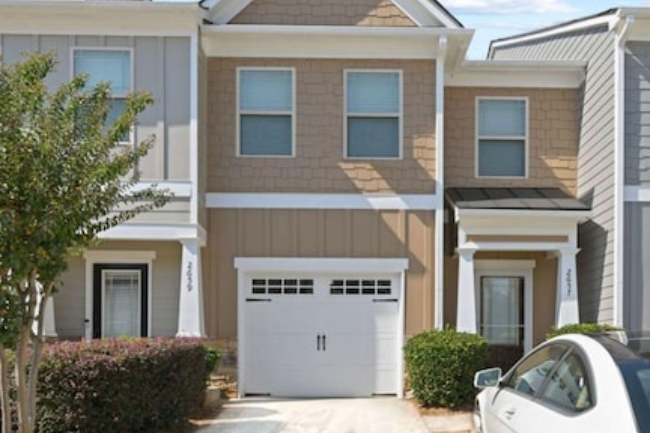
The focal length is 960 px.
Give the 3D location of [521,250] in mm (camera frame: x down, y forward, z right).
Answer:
(546, 15412, 3166)

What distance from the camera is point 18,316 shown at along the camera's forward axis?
28.4 feet

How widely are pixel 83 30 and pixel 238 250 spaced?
4181mm

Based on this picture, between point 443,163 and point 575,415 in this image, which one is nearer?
point 575,415

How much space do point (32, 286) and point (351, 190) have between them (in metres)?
7.35

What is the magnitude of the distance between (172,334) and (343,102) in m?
4.62

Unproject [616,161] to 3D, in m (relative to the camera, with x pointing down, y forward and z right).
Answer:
(-0.84, 14.55, 4.46)

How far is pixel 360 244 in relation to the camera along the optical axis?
15.4m

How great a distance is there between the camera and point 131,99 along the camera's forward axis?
30.2 feet

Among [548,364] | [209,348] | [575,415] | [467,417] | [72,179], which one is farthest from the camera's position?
[209,348]

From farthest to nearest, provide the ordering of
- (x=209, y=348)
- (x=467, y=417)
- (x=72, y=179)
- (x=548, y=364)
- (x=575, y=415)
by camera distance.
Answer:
(x=209, y=348)
(x=467, y=417)
(x=72, y=179)
(x=548, y=364)
(x=575, y=415)

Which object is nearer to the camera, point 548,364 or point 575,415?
point 575,415

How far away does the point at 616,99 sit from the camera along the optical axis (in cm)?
1458

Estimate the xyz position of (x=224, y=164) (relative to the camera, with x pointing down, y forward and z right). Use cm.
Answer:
(-84, 1563, -161)

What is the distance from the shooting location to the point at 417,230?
607 inches

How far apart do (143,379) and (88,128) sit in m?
2.98

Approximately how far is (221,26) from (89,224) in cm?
690

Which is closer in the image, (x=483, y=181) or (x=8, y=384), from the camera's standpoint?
(x=8, y=384)

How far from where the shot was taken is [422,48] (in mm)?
15408

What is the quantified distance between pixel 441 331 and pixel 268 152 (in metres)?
4.12

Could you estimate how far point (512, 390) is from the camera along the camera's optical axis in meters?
7.03

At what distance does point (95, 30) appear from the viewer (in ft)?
49.4

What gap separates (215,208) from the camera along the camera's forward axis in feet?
51.0
